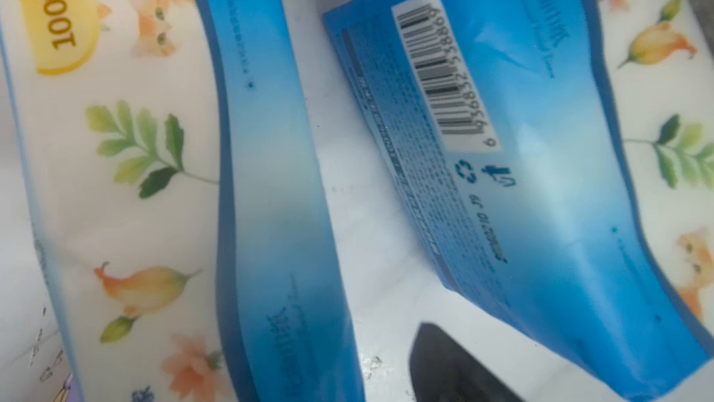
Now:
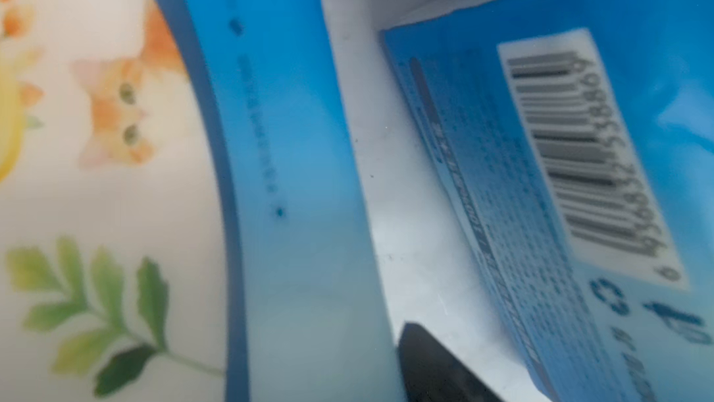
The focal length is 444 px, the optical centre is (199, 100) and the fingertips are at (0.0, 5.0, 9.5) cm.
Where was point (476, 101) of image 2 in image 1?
[383, 51]
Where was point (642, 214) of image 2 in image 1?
[473, 105]
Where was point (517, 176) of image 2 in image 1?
[410, 100]
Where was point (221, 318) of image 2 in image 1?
[216, 150]
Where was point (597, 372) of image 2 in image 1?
[467, 237]
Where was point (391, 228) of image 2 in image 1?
[333, 164]
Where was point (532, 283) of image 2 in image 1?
[426, 183]
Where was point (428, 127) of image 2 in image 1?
[357, 82]
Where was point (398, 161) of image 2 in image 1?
[338, 114]
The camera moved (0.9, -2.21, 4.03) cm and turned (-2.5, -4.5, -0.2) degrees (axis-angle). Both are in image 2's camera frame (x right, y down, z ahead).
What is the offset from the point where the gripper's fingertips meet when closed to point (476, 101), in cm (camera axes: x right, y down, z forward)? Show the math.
Match in image 1: (383, 51)
Lens distortion: small
Corrected for the turn = (383, 51) rotated by (2.5, 4.5, 0.2) degrees = (427, 30)
Parallax in y = 30 - 101 = -71 px
Pixels from centre = 30 - 100 = -70 px
Depth = (focal length × move down - pixels from centre × move ahead) / parallax = (444 × (-2.21) - (-70) × 4.03) / (-71) = (-981.24 - (-282.1)) / (-71) = -699.14 / (-71) = 9.8 cm
Right of the camera = (x - centre x) × depth / focal length = (476 - 199) × 9.8 / 444 = 6.1 cm
Down from the camera = (y - centre y) × depth / focal length = (101 - 100) × 9.8 / 444 = 0.0 cm
From the fingertips = (right, down, depth) - fingertips = (6.1, 0.0, 9.8) - (0.0, 5.0, 9.5) = (6.1, -5.0, 0.3) cm
Between the fingers? no
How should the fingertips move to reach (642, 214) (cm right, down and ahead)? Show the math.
Match in image 1: (473, 105)
Lens distortion: small
Corrected for the turn = (473, 105) rotated by (2.5, 4.5, 0.2) degrees = (524, 86)
Parallax in y = 86 - 214 = -128 px
Pixels from centre = 86 - 100 = -14 px
Depth = (focal length × move down - pixels from centre × move ahead) / parallax = (444 × (-2.21) - (-14) × 4.03) / (-128) = (-981.24 - (-56.42)) / (-128) = -924.82 / (-128) = 7.2 cm
Right of the camera ≈ 7.2 cm
Down from the camera ≈ 1.7 cm
From the fingertips = (right, down, depth) - fingertips = (7.2, 1.7, 7.2) - (0.0, 5.0, 9.5) = (7.2, -3.3, -2.3) cm
Between the fingers? no
